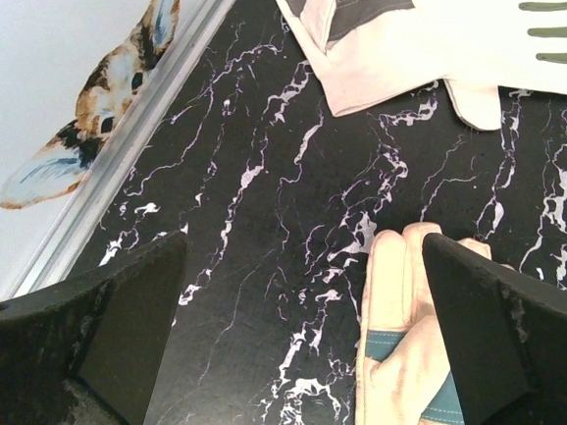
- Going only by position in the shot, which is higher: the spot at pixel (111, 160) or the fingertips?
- the spot at pixel (111, 160)
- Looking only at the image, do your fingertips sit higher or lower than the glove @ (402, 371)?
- higher
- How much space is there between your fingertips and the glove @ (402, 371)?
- 218 mm
